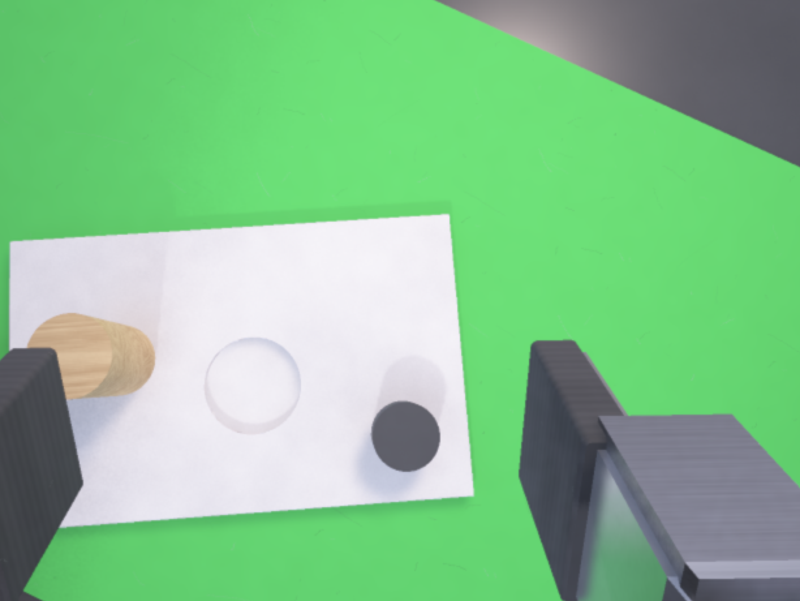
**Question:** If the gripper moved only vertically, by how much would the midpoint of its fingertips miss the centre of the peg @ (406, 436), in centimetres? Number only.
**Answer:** 3.9

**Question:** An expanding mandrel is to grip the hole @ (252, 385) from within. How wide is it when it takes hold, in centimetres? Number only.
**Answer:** 4.6

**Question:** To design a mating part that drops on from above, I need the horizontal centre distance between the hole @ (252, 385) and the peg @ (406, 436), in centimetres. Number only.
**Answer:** 7.5

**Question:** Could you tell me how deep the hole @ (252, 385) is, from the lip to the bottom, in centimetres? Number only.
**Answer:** 0.5

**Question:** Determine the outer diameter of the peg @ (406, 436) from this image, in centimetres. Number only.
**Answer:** 3.0

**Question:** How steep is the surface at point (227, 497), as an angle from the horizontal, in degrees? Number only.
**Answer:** 0

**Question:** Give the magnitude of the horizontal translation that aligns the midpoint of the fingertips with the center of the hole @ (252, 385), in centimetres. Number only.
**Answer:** 3.8

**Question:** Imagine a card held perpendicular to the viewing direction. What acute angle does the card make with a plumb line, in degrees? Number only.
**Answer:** 82

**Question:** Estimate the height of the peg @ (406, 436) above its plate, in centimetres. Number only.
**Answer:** 2.1

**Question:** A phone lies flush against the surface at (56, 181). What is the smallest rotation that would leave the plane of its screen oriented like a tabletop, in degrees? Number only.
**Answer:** 0

